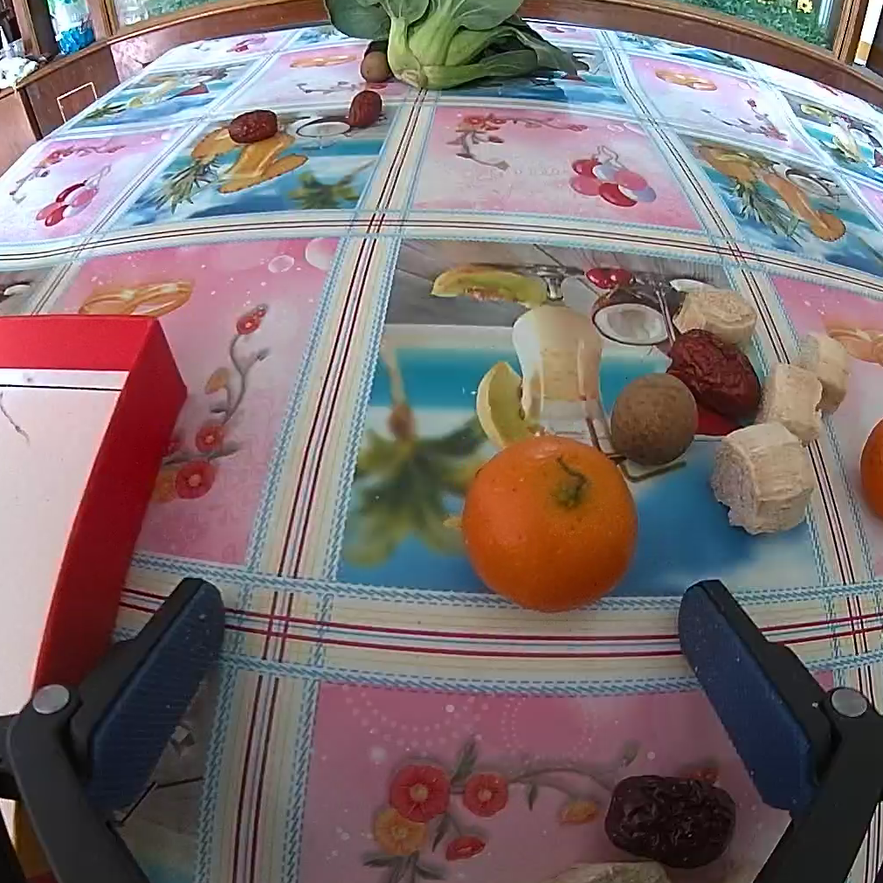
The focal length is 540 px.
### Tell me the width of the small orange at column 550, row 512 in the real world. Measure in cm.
3.4 cm

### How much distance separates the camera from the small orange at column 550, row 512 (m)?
0.096 m

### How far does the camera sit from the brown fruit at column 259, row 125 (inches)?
9.5 in

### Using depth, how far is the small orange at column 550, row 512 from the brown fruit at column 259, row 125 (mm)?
262 mm

